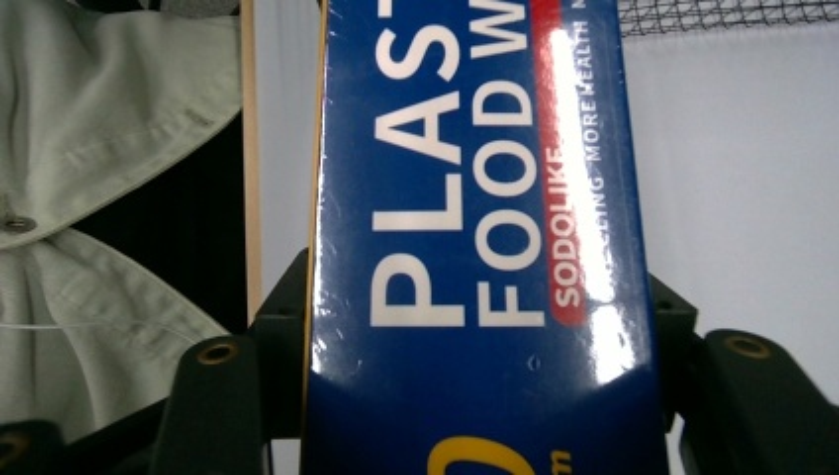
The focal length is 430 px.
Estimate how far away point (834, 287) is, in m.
0.256
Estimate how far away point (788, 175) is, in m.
0.264
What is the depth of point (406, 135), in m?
0.075
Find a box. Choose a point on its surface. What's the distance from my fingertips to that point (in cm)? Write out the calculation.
Where the fingertips would meet: at (452, 262), depth ≈ 11.2 cm
Box: at (481, 351), depth ≈ 6.6 cm
Ahead = object depth − fingertip depth = 6.6 − 11.2 = -4.6 cm
Right of the fingertips ≈ 0.1 cm
Down from the fingertips ≈ 1.1 cm
Total distance = √(ahead² + right² + down²) = √((-4.6)² + 0.1² + 1.1²) = 4.7 cm
